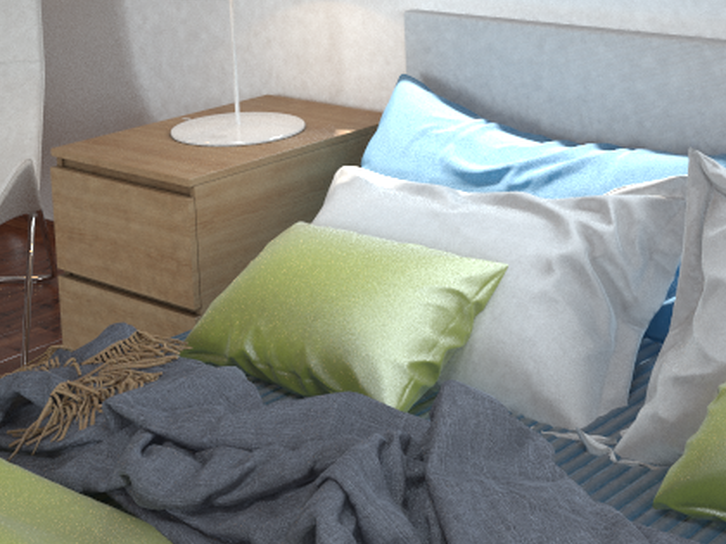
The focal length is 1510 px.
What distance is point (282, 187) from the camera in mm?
3003

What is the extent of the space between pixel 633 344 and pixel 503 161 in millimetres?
519

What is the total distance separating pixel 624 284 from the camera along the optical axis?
237 centimetres

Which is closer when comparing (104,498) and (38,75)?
(104,498)

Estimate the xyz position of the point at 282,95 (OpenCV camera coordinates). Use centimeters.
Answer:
(-19, -41, 352)

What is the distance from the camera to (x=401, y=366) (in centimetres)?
226

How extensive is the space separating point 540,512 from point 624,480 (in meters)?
0.44

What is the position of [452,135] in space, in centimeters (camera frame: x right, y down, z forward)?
(17, -25, 284)

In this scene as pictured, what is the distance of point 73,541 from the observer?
186 centimetres

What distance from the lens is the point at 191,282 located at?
2884 millimetres

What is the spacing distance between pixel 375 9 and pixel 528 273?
1085 millimetres

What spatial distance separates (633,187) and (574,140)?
52 centimetres

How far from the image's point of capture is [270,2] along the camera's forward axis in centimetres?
347

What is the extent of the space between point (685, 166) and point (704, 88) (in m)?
0.20

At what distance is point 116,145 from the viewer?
309 cm

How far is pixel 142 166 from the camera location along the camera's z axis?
9.59 feet

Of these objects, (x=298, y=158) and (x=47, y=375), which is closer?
(x=47, y=375)

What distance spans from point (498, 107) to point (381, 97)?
360 millimetres

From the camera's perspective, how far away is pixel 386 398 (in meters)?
2.24

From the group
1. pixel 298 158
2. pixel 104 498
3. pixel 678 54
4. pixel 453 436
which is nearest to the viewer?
pixel 453 436

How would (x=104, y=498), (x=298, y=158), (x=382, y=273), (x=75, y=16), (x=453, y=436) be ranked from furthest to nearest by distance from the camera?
(x=75, y=16) > (x=298, y=158) > (x=382, y=273) > (x=104, y=498) > (x=453, y=436)

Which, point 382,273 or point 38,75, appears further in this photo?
point 38,75

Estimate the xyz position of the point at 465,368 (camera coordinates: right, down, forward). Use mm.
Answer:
(156, 141, 2339)
